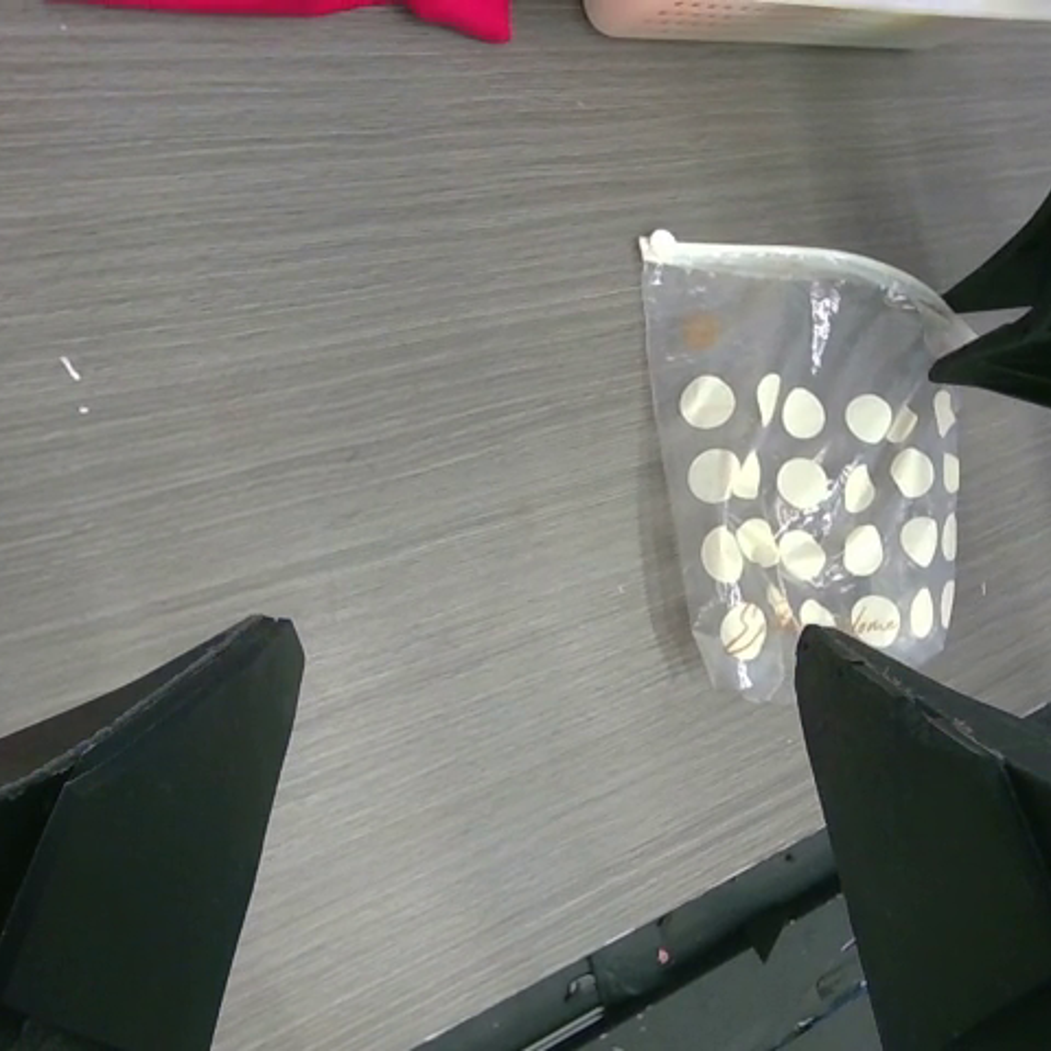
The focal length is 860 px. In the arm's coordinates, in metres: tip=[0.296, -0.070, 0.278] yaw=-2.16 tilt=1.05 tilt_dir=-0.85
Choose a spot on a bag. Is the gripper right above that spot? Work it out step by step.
Bag: pixel (806, 428)
Spot straight below the gripper: (303, 632)
Error right in the image ≈ 0.273 m
Error up in the image ≈ 0.117 m
Image right, in the arm's axes = (cos(yaw), sin(yaw)) = (cos(-2.16), sin(-2.16)) = (-0.556, -0.831)
Image up, in the arm's axes = (-sin(yaw), cos(yaw)) = (0.831, -0.556)
Move = error right × image right + error up × image up = 0.273 × (-0.556, -0.831) + 0.117 × (0.831, -0.556) = (-0.055, -0.292) m
Goal = tip + move = (0.296, -0.070) + (-0.055, -0.292) = (0.241, -0.362) m
Length of the move = √((-0.055)² + (-0.292)²) = 0.297 m
Lined up (within 0.02 m)? 0.297 ≥ 0.02, so no
